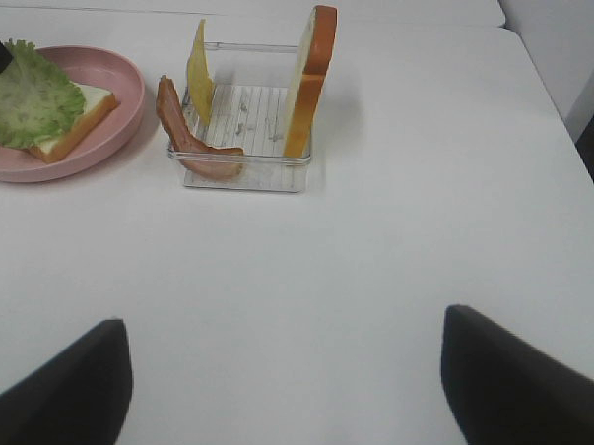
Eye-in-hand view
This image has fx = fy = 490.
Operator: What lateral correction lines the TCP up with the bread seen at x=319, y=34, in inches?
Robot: right 1.7in
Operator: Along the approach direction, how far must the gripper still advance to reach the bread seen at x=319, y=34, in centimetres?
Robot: 35.2cm
